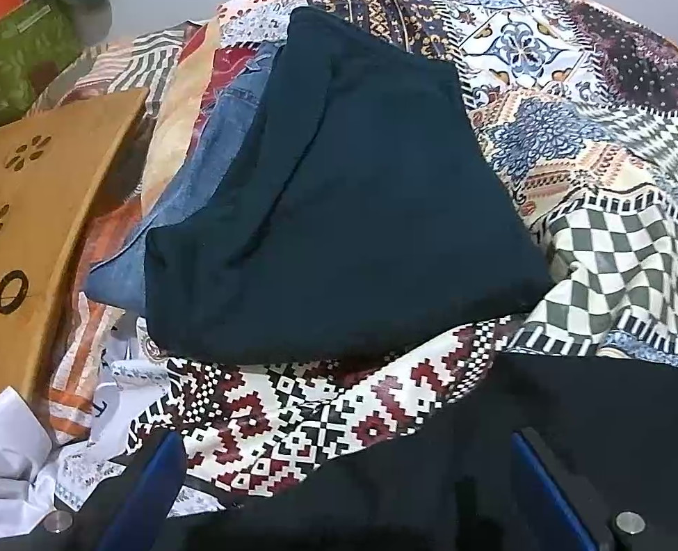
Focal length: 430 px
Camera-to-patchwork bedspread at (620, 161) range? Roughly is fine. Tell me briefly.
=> I'd estimate 26 cm.
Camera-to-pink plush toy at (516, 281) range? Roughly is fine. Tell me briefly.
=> I can't see the pink plush toy here.
